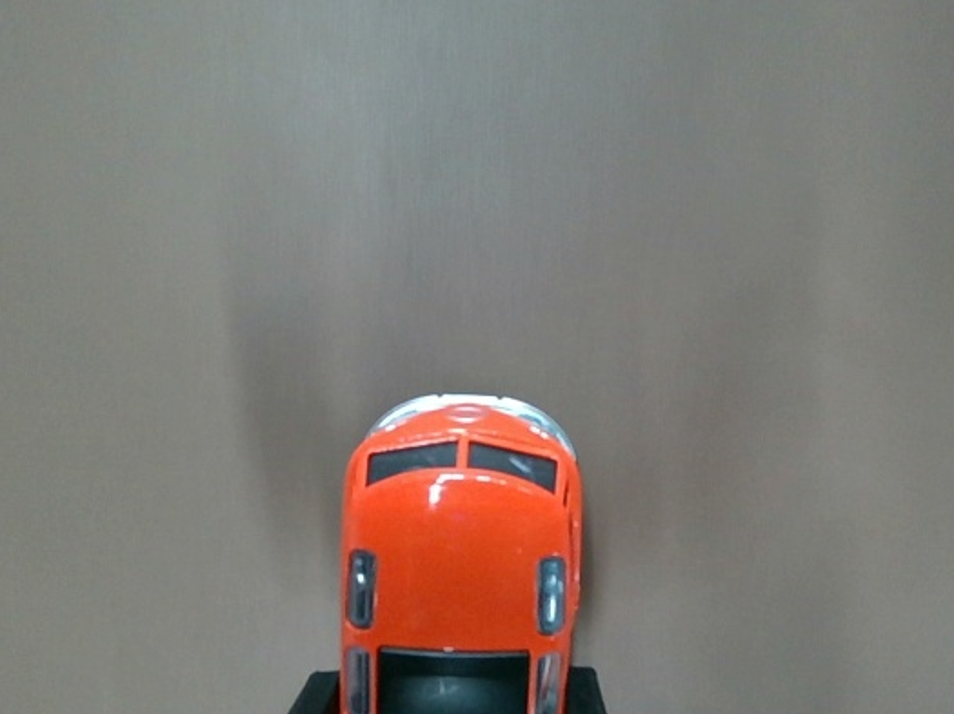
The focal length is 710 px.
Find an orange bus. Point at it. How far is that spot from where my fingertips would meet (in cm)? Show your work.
Where the fingertips would meet: pixel (453, 706), depth ≈ 16.4 cm
Orange bus: pixel (462, 496), depth ≈ 12.7 cm
Ahead = object depth - fingertip depth = 12.7 - 16.4 = -3.7 cm
Right of the fingertips ≈ 0.4 cm
Down from the fingertips ≈ -5.2 cm
Total distance = √(ahead² + right² + down²) = √((-3.7)² + 0.4² + (-5.2)²) = 6.4 cm
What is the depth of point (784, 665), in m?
0.178
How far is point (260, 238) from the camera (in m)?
0.169
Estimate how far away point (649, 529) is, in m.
0.175
